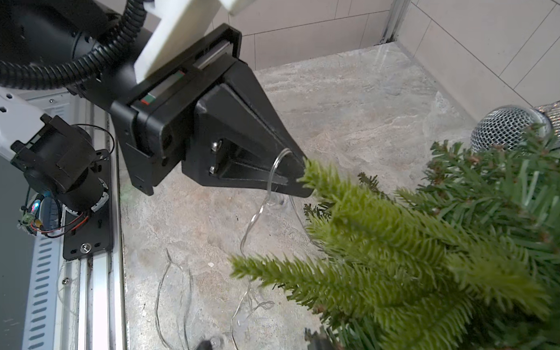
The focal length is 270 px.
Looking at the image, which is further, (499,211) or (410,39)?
(410,39)

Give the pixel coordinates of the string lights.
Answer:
(248, 228)

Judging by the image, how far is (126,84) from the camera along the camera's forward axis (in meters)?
0.156

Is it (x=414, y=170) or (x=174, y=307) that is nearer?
(x=174, y=307)

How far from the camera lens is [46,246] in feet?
1.339

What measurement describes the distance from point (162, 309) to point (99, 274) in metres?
0.116

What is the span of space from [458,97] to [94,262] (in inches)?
31.60

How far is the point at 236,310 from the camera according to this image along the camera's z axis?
1.227 ft

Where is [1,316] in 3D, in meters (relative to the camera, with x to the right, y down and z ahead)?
(-0.397, 0.188, 0.346)

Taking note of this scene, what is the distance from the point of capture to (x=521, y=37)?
52.8 centimetres

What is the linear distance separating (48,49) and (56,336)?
36.9cm

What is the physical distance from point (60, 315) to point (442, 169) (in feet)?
1.599

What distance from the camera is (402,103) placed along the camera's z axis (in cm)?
65.6

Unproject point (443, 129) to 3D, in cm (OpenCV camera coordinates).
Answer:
(34.7, -8.7, 61.6)

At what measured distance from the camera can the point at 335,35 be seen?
77.7cm

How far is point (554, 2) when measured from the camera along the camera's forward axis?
47.9 centimetres

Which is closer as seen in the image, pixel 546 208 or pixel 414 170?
pixel 546 208

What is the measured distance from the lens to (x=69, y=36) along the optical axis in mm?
160
